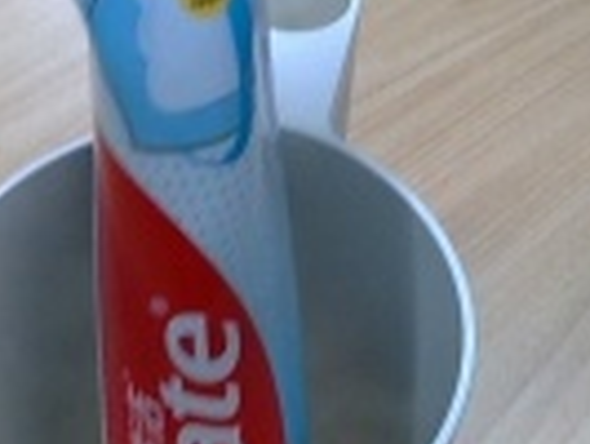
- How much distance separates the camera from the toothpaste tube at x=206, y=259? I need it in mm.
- ~112 millimetres
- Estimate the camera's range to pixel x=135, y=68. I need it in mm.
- ~101 millimetres
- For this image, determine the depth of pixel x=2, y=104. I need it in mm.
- ~294 millimetres
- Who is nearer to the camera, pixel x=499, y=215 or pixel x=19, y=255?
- Pixel x=19, y=255
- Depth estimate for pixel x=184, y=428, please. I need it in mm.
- ~125 millimetres
